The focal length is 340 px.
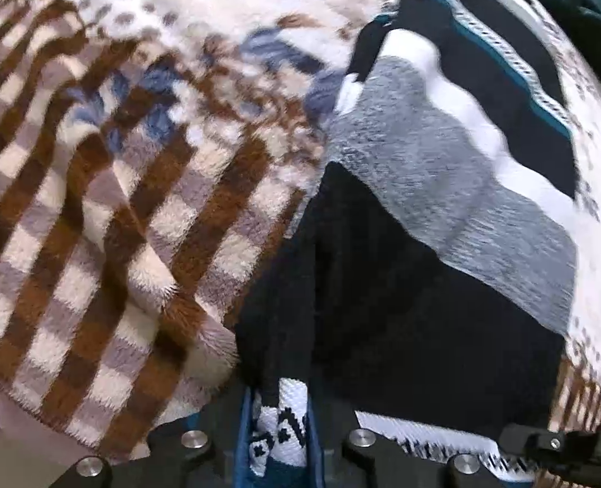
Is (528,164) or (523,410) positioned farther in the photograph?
(528,164)

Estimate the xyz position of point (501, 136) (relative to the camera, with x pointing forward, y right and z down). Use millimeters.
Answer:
(179, 125, -70)

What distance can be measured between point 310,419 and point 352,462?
0.059 feet

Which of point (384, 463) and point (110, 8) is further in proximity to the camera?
point (110, 8)

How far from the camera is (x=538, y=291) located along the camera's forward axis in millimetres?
161

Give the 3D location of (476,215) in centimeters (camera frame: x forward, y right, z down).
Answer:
(16.3, 9.3, -1.7)

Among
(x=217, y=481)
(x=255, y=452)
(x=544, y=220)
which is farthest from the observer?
(x=544, y=220)

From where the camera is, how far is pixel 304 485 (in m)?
0.076

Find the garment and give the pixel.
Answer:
(427, 239)

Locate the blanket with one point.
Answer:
[20,183]

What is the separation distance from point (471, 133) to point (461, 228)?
58 millimetres

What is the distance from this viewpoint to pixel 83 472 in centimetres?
5.2

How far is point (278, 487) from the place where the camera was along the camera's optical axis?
0.076 m

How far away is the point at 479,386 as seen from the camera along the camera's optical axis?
0.457 ft

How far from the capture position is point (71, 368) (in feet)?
0.373

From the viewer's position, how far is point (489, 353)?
0.480 ft

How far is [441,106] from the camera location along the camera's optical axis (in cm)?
16.4

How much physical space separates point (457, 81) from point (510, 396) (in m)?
0.177

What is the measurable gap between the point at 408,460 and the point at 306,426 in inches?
1.15
